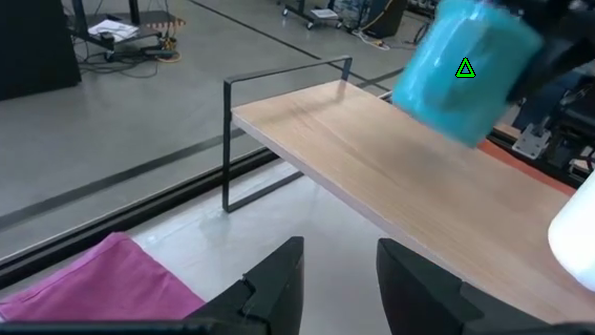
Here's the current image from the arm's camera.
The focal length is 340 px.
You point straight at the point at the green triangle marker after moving 4.1 inches right and 2.2 inches up.
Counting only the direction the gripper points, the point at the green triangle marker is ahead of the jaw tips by 6.7 inches.
